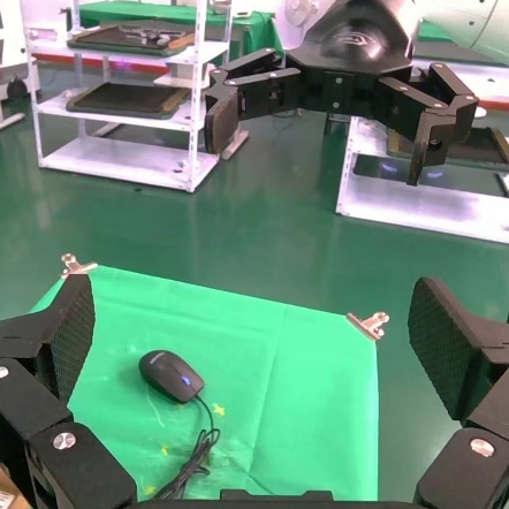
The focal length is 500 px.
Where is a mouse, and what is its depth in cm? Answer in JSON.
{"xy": [171, 375], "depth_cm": 71.8}
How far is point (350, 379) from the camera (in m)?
0.77
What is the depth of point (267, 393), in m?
0.74
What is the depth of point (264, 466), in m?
0.64
